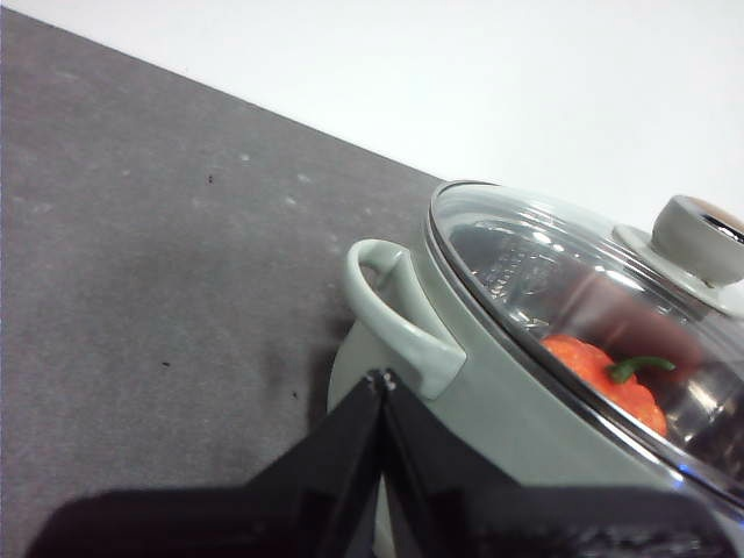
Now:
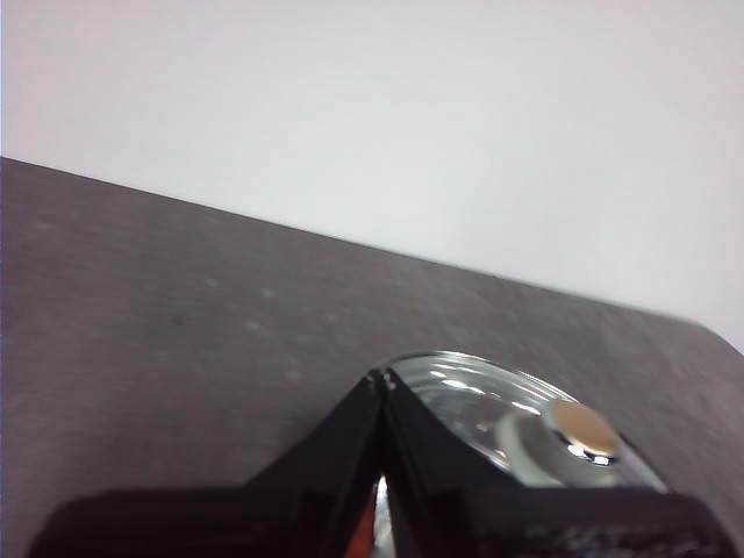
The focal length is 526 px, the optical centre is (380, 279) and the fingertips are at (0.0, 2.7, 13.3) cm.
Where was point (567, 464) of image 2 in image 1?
[718, 248]
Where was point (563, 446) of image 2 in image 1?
[715, 229]
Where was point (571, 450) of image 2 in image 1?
[725, 232]
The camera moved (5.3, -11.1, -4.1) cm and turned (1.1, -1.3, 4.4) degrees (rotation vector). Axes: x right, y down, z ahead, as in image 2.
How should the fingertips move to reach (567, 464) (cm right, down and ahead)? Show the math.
In image 1: (718, 248)
Lens distortion: small
Corrected for the turn = (718, 248) rotated by (-1.1, 1.3, -4.4) degrees = (732, 231)
Shift in y = 231 − 464 = -233 px
Pixels from centre = 231 − 279 = -48 px
Depth = (focal length × move down − pixels from centre × move ahead) ÷ shift = (526 × (-11.1) − (-48) × (-4.1)) ÷ (-233) = (-5838.6 − 196.8) ÷ (-233) = -6035.4 ÷ (-233) = 25.9 cm
Right of the camera ≈ 9.1 cm
Down from the camera ≈ 9.0 cm
Offset = (right, down, depth) − fingertips = (9.1, 9.0, 25.9) − (0.0, 2.7, 13.3) = (9.1, 6.3, 12.6) cm
Is that point where the fingertips would close? no
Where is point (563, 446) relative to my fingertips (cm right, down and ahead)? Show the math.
In image 1: (715, 229)
Lens distortion: small
Corrected for the turn = (715, 229) rotated by (-1.1, 1.3, -4.4) degrees = (727, 212)
Shift in y = 212 − 446 = -234 px
Pixels from centre = 212 − 279 = -67 px
Depth = (focal length × move down − pixels from centre × move ahead) ÷ shift = (526 × (-11.1) − (-67) × (-4.1)) ÷ (-234) = (-5838.6 − 274.7) ÷ (-234) = -6113.3 ÷ (-234) = 26.1 cm
Right of the camera = (x − centre x) × depth ÷ focal length = (563 − 380) × 26.1 ÷ 526 = 9.1 cm
Down from the camera = (y − centre y) × depth ÷ focal length = (446 − 279) × 26.1 ÷ 526 = 8.3 cm
Offset = (right, down, depth) − fingertips = (9.1, 8.3, 26.1) − (0.0, 2.7, 13.3) = (9.1, 5.6, 12.8) cm
Is that point where the fingertips would close? no
